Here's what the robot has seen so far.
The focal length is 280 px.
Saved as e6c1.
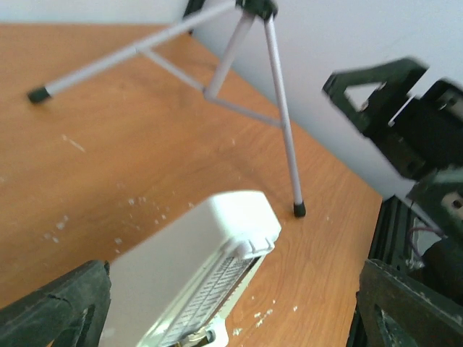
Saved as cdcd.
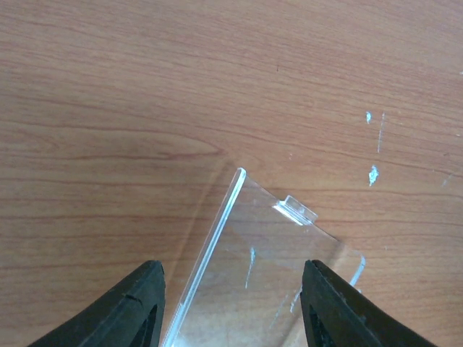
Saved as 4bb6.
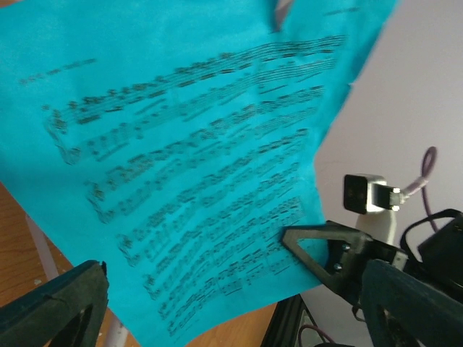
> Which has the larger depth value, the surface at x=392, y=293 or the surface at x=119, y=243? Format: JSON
{"estimate": "surface at x=119, y=243"}
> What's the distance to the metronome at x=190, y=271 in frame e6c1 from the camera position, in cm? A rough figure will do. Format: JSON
{"estimate_cm": 15}
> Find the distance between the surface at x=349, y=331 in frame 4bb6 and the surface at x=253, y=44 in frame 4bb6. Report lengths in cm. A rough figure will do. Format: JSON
{"estimate_cm": 83}
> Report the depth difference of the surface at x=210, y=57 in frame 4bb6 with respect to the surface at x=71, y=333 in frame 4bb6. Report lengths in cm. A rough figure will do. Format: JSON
{"estimate_cm": 8}
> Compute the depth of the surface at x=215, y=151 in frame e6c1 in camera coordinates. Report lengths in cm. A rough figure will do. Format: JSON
{"estimate_cm": 49}
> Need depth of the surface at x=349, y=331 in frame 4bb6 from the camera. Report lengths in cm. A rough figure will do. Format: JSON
{"estimate_cm": 75}
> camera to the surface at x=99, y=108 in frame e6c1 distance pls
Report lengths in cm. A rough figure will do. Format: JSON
{"estimate_cm": 43}
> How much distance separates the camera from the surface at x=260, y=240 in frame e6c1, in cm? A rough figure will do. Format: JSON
{"estimate_cm": 14}
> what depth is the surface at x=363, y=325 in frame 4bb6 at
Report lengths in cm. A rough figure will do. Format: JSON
{"estimate_cm": 74}
